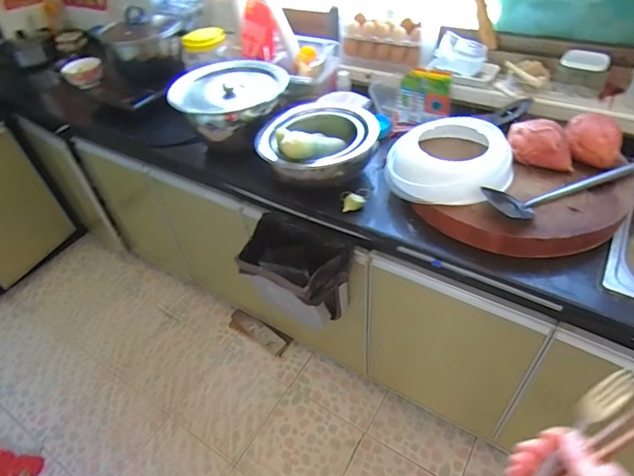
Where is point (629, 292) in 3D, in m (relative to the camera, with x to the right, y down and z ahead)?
(0.510, 0.089, 0.691)

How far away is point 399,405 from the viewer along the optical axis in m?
1.329

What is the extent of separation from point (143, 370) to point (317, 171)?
1036 millimetres

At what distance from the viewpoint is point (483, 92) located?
3.350ft

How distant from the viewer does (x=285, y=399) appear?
1.365 meters

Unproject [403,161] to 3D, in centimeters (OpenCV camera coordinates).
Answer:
(17.6, -15.7, 85.4)

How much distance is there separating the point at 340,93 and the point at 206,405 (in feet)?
3.512

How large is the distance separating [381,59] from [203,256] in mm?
1026

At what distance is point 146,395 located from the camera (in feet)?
4.610

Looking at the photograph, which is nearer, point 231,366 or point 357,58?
point 357,58

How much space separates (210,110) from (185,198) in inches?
28.02

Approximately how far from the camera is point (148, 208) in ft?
5.653

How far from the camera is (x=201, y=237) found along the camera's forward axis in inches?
66.41

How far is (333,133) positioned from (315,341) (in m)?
0.814

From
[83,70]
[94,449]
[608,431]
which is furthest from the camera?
[83,70]

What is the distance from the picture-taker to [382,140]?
103.6 centimetres

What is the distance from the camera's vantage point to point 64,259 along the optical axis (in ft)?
6.080

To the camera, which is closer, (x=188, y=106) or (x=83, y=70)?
(x=188, y=106)

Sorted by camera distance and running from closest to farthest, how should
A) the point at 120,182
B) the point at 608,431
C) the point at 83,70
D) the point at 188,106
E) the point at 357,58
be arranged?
the point at 608,431
the point at 188,106
the point at 357,58
the point at 83,70
the point at 120,182

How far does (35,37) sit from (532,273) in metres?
1.975

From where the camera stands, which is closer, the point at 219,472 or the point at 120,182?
the point at 219,472

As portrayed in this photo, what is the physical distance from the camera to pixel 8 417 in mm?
1336

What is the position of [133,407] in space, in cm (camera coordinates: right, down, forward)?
(-61.0, 56.3, 137.1)
